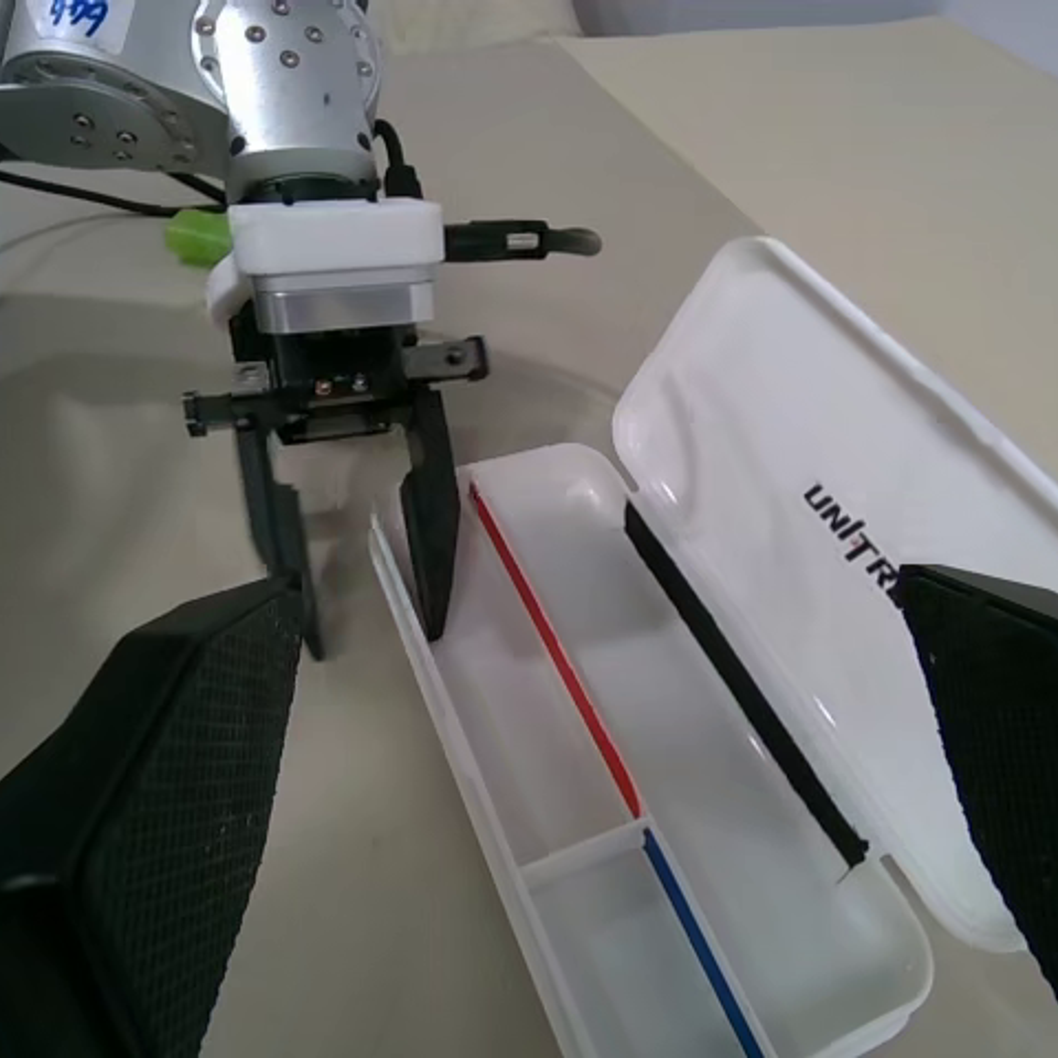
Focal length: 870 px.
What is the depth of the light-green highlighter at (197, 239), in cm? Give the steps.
Actual size ≈ 2.6 cm
Opposite edges: (195, 266), (201, 211)
Size in the image = sqrt((201 - 195)^2 + (266 - 211)^2) = 55 px
Distance from the camera = focal length * actual size / size in the image = 870 * 2.6 / 55 = 41.1 cm
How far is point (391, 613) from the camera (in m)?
0.282
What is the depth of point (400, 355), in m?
0.255
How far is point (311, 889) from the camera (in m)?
0.217
